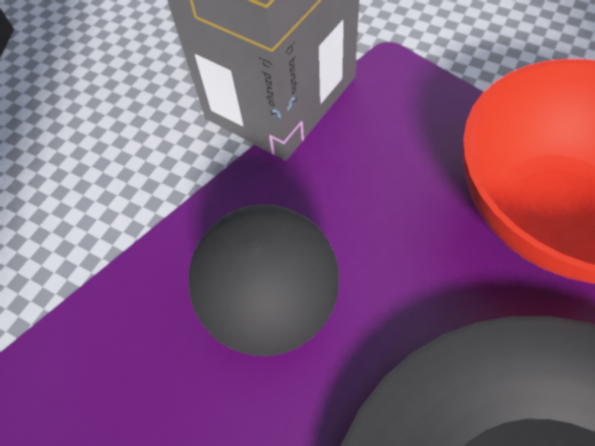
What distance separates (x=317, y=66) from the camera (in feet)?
0.908

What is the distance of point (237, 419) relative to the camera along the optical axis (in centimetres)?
23.2

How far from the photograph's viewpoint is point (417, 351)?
22.2 cm

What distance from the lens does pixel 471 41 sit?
0.343m

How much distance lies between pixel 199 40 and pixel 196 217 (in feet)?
0.308

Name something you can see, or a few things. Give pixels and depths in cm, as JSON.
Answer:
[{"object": "ball", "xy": [263, 280], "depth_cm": 19.6}]

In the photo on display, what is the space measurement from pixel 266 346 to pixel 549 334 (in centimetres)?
12.5

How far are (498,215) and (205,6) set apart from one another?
0.526ft

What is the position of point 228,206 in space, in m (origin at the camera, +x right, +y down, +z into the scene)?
(-0.039, -0.009, 0.289)

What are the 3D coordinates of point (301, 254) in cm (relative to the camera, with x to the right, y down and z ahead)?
(0.2, 1.2, 20.3)

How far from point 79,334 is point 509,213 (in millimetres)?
230

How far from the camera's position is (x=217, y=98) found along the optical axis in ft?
0.960

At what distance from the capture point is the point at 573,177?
280mm

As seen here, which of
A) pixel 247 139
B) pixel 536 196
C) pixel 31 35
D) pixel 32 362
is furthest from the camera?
pixel 31 35

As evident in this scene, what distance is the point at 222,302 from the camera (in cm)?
19.9

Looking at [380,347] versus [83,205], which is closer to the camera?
[380,347]

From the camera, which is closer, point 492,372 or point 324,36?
point 492,372

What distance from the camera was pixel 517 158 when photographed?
285 millimetres
